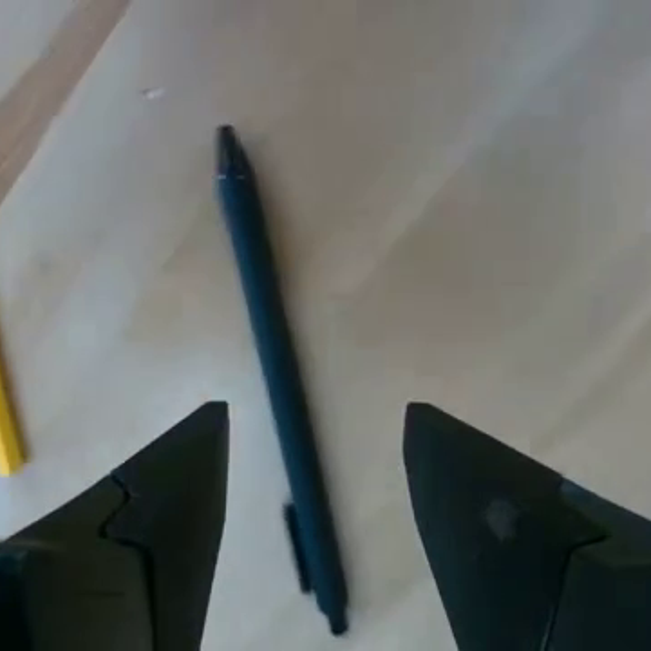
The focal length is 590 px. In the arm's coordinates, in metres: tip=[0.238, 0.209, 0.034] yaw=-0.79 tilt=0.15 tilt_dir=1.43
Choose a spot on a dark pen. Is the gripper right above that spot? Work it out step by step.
Dark pen: at (273, 362)
Spot straight below the gripper: (329, 364)
Error right in the image ~ -0.013 m
Error up in the image ~ 0.001 m
Image right, in the arm's axes = (cos(yaw), sin(yaw)) = (cos(-0.79), sin(-0.79)) = (0.704, -0.710)
Image up, in the arm's axes = (-sin(yaw), cos(yaw)) = (0.710, 0.704)
Move = error right * image right + error up * image up = -0.013 * (0.704, -0.710) + 0.001 * (0.710, 0.704) = (-0.008, 0.010) m
Target = tip + move = (0.238, 0.209) + (-0.008, 0.010) = (0.230, 0.219) m
Length of the move = sqrt((-0.008)**2 + 0.010**2) = 0.013 m
Lined up (within 0.02 m)? 0.013 < 0.02, so yes
